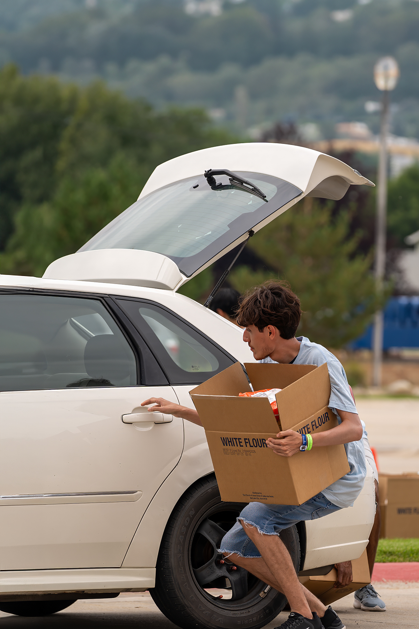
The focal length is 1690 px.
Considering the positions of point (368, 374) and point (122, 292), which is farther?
point (368, 374)

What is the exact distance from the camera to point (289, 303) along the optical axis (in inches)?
284

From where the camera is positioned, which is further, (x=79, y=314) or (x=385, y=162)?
(x=385, y=162)

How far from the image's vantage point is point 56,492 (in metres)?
7.18

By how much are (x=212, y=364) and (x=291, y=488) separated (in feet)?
4.58

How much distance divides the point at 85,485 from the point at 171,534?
543mm

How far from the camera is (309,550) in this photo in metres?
7.94

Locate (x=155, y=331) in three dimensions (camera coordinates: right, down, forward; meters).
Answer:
(-0.25, 0.08, 7.95)

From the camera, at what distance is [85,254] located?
9039 millimetres

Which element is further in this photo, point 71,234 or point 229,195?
point 71,234

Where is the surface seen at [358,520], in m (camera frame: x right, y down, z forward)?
(0.71, 0.99, 8.12)

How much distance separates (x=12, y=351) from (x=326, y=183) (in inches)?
107

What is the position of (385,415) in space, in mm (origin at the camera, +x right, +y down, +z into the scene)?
(3900, 2230, 37469)

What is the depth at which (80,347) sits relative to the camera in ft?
25.5

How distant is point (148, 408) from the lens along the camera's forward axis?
24.4 ft

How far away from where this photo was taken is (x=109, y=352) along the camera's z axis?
25.5 ft

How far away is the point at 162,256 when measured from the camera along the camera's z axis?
27.7ft

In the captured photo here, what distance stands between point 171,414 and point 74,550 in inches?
29.7

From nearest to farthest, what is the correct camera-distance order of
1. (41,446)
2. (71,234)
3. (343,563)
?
1. (41,446)
2. (343,563)
3. (71,234)

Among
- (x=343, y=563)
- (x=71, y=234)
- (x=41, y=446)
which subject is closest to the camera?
(x=41, y=446)

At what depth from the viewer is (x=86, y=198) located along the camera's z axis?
171ft

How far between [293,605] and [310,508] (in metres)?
0.42

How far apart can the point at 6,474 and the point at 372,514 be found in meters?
2.05
